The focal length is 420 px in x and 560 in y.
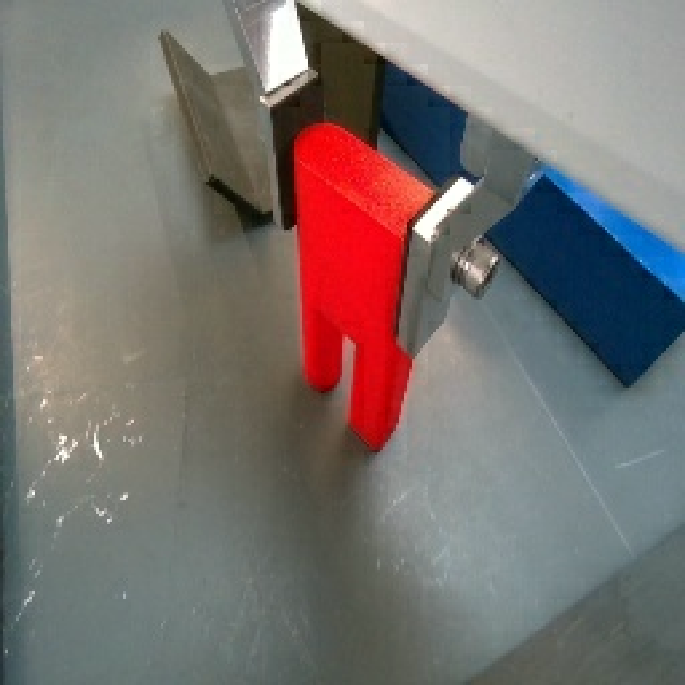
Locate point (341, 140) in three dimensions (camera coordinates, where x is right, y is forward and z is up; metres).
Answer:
(0.002, 0.139, 0.051)

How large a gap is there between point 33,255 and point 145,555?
0.512 feet

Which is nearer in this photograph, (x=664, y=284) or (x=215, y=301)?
(x=664, y=284)

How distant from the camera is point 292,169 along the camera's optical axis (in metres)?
0.147

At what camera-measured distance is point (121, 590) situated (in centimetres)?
16.9

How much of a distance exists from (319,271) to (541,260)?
5.71 inches

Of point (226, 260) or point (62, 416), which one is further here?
point (226, 260)

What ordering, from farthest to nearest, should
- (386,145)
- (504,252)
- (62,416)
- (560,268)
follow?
(386,145) > (504,252) > (560,268) > (62,416)

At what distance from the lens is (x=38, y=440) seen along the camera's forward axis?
194mm

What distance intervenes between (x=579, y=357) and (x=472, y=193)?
160 mm

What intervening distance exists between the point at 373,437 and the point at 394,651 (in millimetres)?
65

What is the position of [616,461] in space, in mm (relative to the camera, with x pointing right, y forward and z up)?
(138, 202, -44)

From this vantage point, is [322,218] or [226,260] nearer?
[322,218]

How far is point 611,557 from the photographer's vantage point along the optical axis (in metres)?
0.182

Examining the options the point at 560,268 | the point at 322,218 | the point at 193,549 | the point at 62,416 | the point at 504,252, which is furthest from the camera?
the point at 504,252

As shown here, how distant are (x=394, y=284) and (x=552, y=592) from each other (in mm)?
127

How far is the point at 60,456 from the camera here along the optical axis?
0.626 feet

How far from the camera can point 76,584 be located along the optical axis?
0.169 m

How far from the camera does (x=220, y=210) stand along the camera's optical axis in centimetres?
26.1

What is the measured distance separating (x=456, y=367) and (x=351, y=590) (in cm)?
10.0

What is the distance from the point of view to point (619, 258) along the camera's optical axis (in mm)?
197

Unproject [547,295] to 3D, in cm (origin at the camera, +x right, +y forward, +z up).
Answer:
(12.2, 23.9, 2.0)

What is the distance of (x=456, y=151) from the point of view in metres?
0.255
